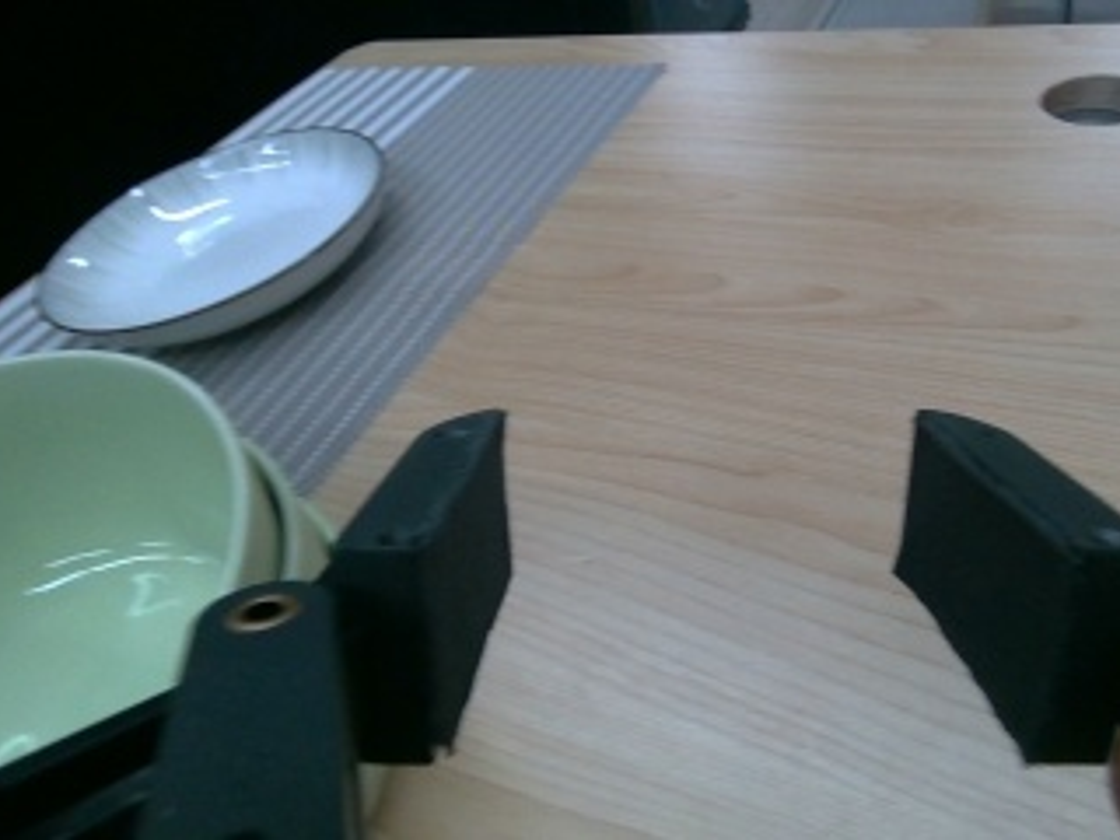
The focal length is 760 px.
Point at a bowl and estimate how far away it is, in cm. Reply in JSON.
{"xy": [92, 516], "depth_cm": 18.5}
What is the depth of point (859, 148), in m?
0.372
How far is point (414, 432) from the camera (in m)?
0.298
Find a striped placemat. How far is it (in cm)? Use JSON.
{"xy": [491, 131], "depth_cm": 46.5}
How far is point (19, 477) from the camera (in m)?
0.176
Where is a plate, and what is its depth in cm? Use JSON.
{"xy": [229, 236], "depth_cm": 42.8}
